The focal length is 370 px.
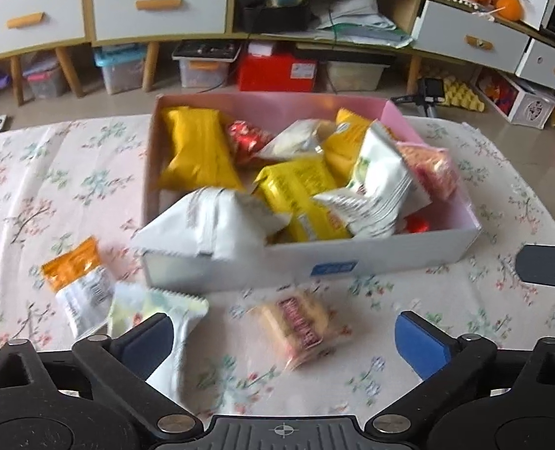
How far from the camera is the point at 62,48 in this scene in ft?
2.799

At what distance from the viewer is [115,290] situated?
0.229 metres

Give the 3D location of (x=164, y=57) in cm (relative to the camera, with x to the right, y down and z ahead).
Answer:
(-35.7, -52.6, 103.1)

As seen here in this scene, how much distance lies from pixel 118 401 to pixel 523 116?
1.642 m

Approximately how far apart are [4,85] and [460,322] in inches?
50.53

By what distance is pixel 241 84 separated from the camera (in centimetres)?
105.5

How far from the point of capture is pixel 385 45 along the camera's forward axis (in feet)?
3.191

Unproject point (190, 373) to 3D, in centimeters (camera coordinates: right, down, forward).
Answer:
(-5.5, 9.2, 21.3)

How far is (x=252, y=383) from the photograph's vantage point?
212 millimetres

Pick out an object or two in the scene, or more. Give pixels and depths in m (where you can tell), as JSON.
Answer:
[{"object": "orange-and-white packet", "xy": [80, 282], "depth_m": 0.232}, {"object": "clear cracker pack", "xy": [302, 326]}, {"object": "pink box", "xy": [432, 255], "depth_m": 0.277}, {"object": "pale green packet", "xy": [183, 317], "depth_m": 0.224}]

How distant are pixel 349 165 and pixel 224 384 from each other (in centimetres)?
19.9

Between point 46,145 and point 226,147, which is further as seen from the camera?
point 46,145

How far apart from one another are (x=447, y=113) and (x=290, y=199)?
1.153 meters

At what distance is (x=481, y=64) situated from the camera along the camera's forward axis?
104.5cm

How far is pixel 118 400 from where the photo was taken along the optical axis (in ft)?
0.220

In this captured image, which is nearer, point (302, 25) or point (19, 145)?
point (19, 145)

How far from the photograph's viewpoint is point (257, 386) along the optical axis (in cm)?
21.1

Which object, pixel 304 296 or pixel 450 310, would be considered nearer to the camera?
pixel 304 296
